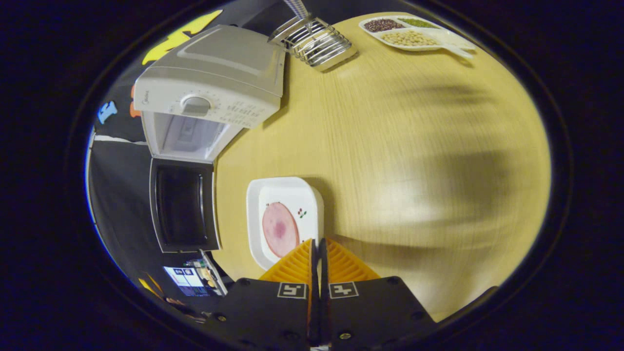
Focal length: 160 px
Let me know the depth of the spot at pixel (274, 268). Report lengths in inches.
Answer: 3.5in
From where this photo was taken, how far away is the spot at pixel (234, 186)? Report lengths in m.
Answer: 0.311m
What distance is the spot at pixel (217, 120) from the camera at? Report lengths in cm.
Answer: 17.1cm
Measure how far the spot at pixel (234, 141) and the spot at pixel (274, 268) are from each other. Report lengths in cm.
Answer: 34.8cm
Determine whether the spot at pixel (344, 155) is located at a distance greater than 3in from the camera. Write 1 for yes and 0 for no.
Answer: 1
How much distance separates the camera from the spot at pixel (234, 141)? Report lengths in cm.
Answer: 33.6cm
